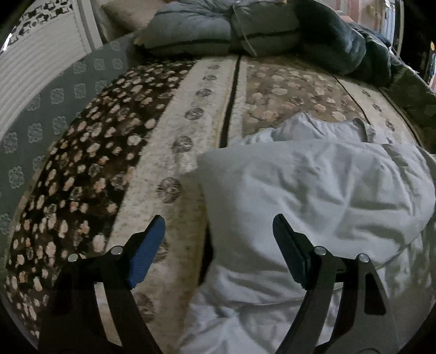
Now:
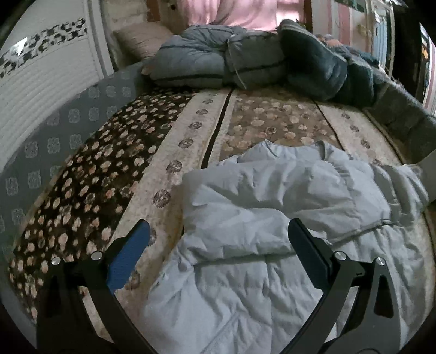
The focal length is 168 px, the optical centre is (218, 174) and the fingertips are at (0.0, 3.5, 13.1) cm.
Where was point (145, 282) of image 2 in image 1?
[164, 314]
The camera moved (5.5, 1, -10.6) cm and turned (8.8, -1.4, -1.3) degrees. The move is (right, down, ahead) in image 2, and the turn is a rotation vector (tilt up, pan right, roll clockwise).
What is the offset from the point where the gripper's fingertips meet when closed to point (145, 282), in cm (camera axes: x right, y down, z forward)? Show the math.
Match in image 1: (164, 314)
Lens distortion: too large to triangulate
Estimated depth ≈ 23.7 cm
Right of the camera ≈ -13.1 cm
Down from the camera ≈ 19.6 cm
Offset = (right, down, depth) - fingertips = (-13.1, 19.6, 23.7) - (0.0, 3.5, 13.1) = (-13.1, 16.1, 10.6) cm
Would the fingertips close on that exact spot? no
